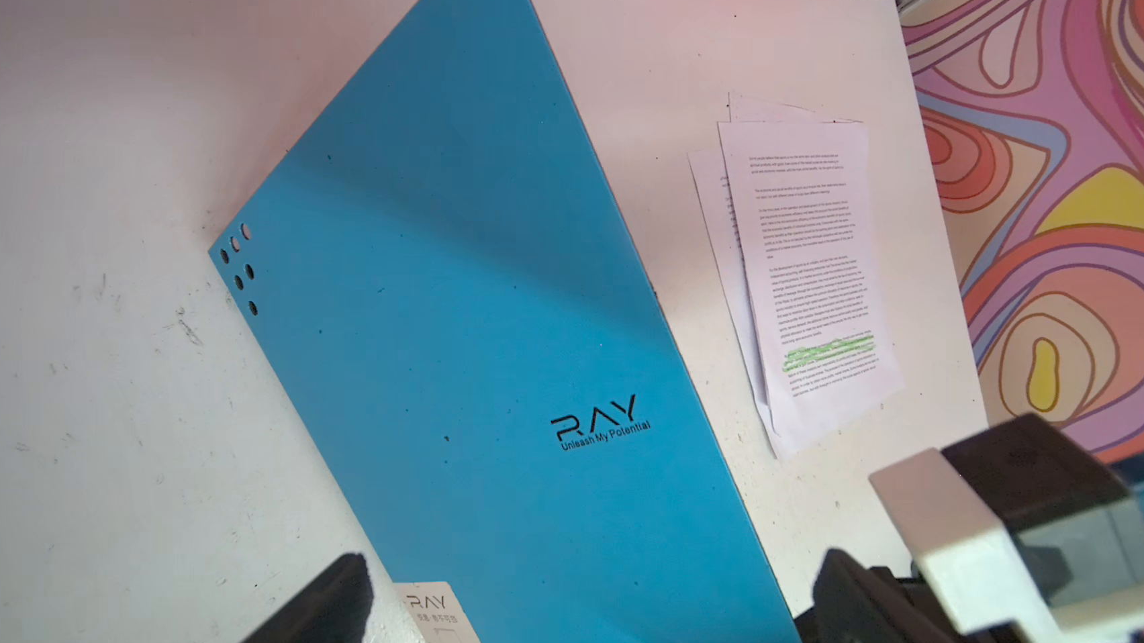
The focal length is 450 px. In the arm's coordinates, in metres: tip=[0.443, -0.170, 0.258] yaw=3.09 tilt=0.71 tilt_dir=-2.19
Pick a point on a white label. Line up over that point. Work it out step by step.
White label: pixel (435, 609)
Spot straight below the gripper: (470, 483)
Offset right in the picture ≈ 0.000 m
Offset up in the picture ≈ -0.083 m
Picture right, in the arm's axes = (cos(yaw), sin(yaw)) = (cos(3.09), sin(3.09)) = (-0.999, 0.052)
Picture up, in the arm's axes = (-sin(yaw), cos(yaw)) = (-0.052, -0.999)
Move = offset right × picture right + offset up × picture up = 0.000 × (-0.999, 0.052) + (-0.083) × (-0.052, -0.999) = (0.004, 0.083) m
Goal = tip + move = (0.443, -0.170) + (0.004, 0.083) = (0.447, -0.087) m
Length of the move = √(0.004² + 0.083²) = 0.083 m
Already lined up (within 0.02 m)? 0.083 ≥ 0.02, so no
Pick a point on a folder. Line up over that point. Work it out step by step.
Folder: pixel (426, 259)
Spot straight below the gripper: (470, 483)
Offset right in the picture ≈ -0.024 m
Offset up in the picture ≈ 0.083 m
Picture right, in the arm's axes = (cos(yaw), sin(yaw)) = (cos(3.09), sin(3.09)) = (-0.999, 0.052)
Picture up, in the arm's axes = (-sin(yaw), cos(yaw)) = (-0.052, -0.999)
Move = offset right × picture right + offset up × picture up = -0.024 × (-0.999, 0.052) + 0.083 × (-0.052, -0.999) = (0.020, -0.084) m
Goal = tip + move = (0.443, -0.170) + (0.020, -0.084) = (0.463, -0.254) m
Length of the move = √(0.020² + (-0.084)²) = 0.086 m
Already lined up (within 0.02 m)? 0.086 ≥ 0.02, so no
